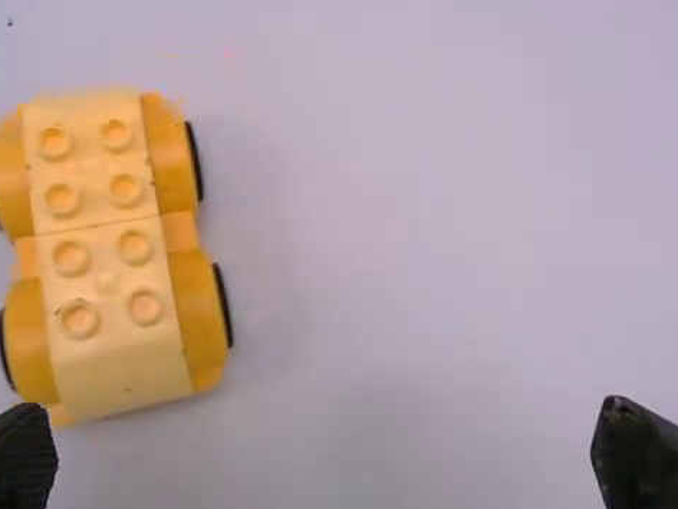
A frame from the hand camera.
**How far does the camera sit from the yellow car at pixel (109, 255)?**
about 14.2 cm

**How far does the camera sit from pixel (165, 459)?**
about 17.0 cm

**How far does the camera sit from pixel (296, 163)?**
about 20.3 cm

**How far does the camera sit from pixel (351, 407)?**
about 18.7 cm

